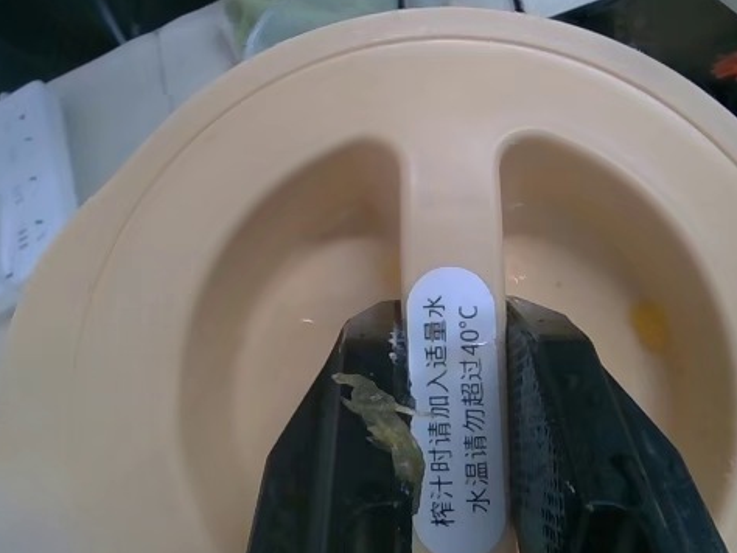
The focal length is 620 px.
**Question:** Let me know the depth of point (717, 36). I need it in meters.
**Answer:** Close to 0.153 m.

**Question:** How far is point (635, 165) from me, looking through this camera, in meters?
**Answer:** I'd say 0.102 m.

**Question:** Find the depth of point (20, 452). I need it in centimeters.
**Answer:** It's 9.3 cm away.

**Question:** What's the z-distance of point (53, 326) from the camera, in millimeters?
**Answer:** It's roughly 98 mm from the lens.

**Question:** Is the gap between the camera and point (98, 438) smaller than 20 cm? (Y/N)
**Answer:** Y

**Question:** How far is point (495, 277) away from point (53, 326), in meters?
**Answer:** Just about 0.069 m.

